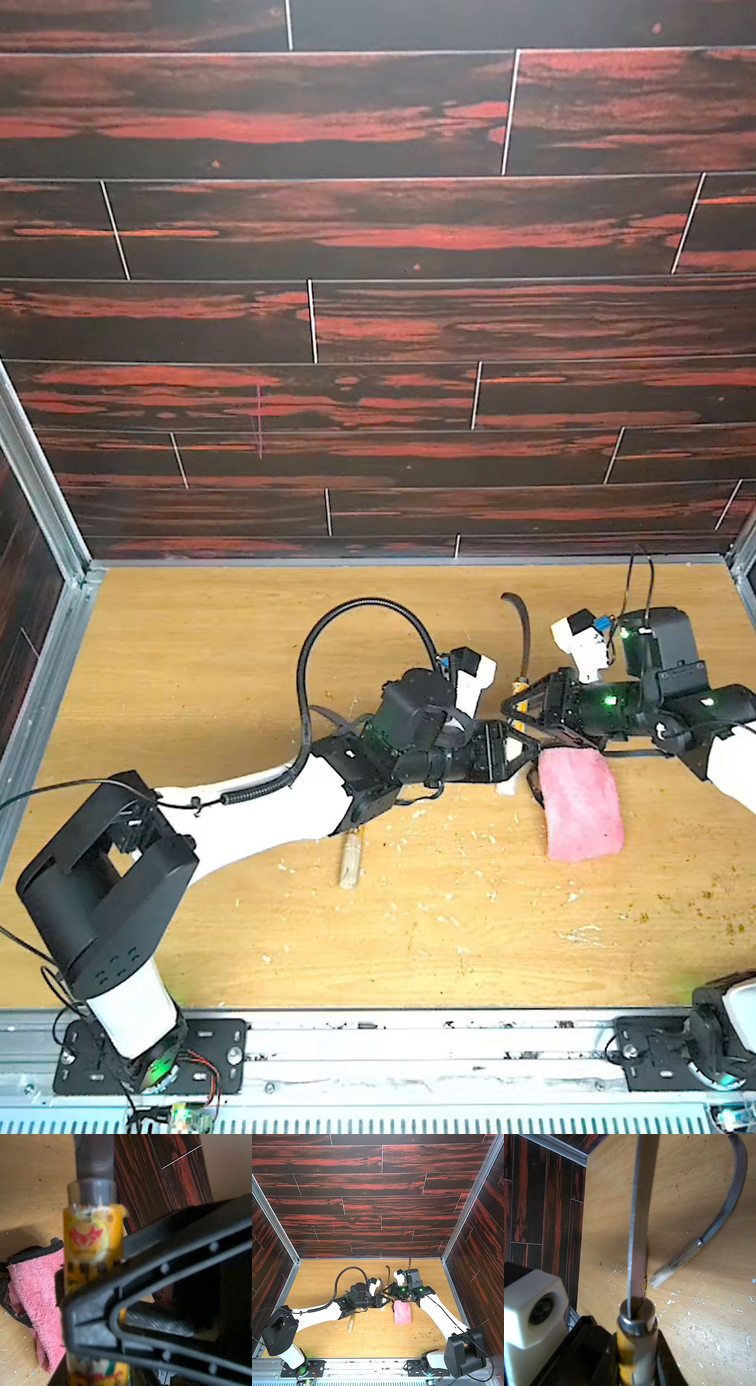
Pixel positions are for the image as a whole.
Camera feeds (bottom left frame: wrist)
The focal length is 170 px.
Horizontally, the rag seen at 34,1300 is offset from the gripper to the left.
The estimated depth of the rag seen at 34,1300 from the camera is 200 millimeters.
